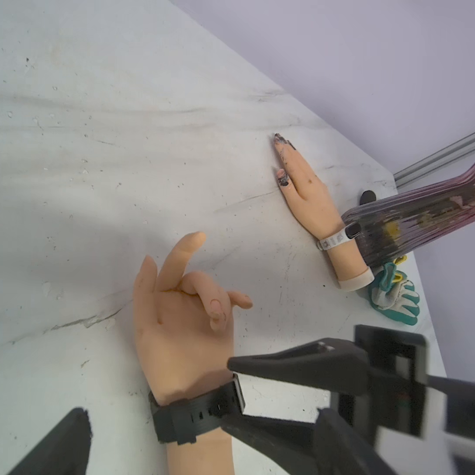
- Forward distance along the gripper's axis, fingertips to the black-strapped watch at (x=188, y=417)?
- 67 millimeters
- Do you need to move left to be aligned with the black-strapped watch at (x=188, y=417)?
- Yes
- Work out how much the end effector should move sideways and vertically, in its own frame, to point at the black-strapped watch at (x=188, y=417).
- 12 millimeters to the left and 88 millimeters down
